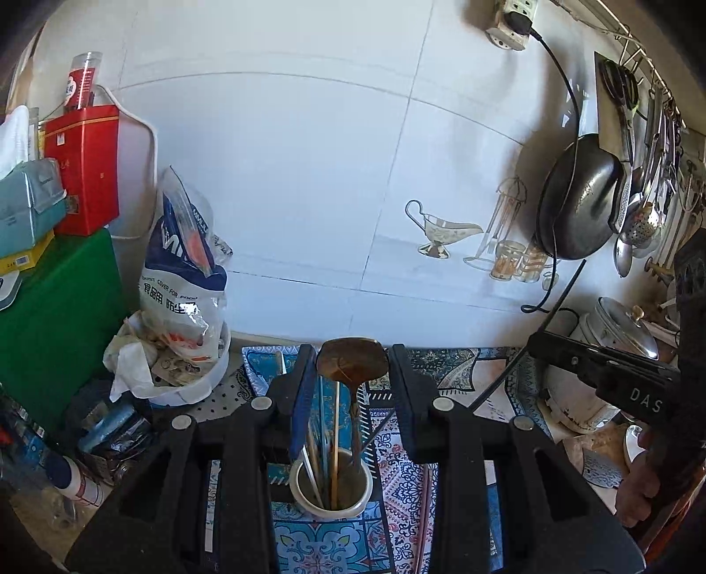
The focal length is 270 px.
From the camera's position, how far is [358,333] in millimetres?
482

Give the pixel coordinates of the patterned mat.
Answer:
[441,379]

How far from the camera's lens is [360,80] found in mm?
265

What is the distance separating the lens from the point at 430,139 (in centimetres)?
31.1

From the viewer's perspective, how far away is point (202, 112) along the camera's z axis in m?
0.264

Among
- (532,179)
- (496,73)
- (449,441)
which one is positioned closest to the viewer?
(449,441)

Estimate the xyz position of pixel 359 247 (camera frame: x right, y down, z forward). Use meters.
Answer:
(0.009, -0.053, 0.392)

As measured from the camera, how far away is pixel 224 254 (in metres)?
0.301

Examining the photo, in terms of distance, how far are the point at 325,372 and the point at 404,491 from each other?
0.346 metres

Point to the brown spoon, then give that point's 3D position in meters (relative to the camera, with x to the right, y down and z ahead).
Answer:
[350, 362], at (-0.001, 0.035, 0.118)

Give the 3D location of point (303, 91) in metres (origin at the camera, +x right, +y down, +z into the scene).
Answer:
(-0.062, -0.237, 0.268)

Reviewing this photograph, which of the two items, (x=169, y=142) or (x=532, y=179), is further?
(x=532, y=179)

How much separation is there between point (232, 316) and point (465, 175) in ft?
1.443

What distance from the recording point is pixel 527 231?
1.277ft

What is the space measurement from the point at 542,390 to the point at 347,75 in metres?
0.727

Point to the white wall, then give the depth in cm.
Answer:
(287,176), 32.7 cm

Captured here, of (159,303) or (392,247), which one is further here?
(392,247)

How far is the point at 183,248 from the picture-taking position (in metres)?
0.244

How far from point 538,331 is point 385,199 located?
26.7 centimetres

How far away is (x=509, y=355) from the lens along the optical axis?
545 mm
